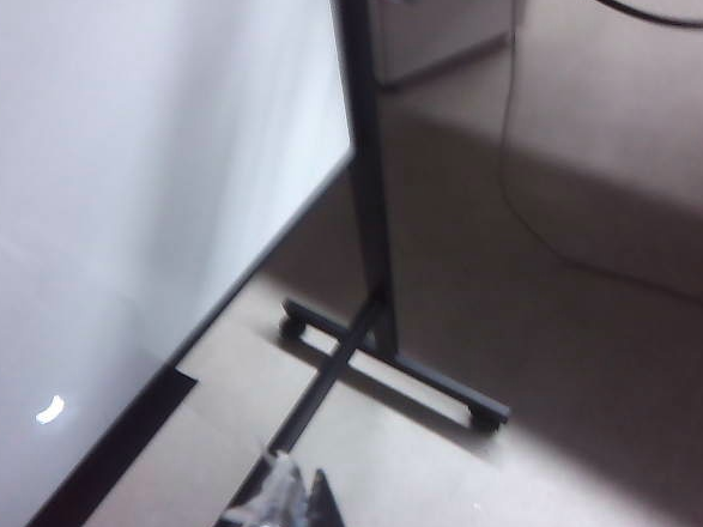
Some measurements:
**Give the depth of the spot at pixel (441,443) relative to the camera.**
43 in

**Is the spot at pixel (177,292) further away from the camera than the spot at pixel (305,327)? Return a boolean.**
False

**From the viewpoint of this shot, is the spot at pixel (319,55) under 10 in away? Return a boolean.**
False

**i need the depth for the spot at pixel (309,306)**
52 in

**Which one is less deep in the scene, the spot at pixel (131,182) or the spot at pixel (585,161)?**
The spot at pixel (131,182)

**Quick check: how far is the spot at pixel (319,55) from the spot at pixel (177,292)?**
10 in

**How far is it from the spot at pixel (585,161) over to the spot at pixel (305,327)?**
35 in

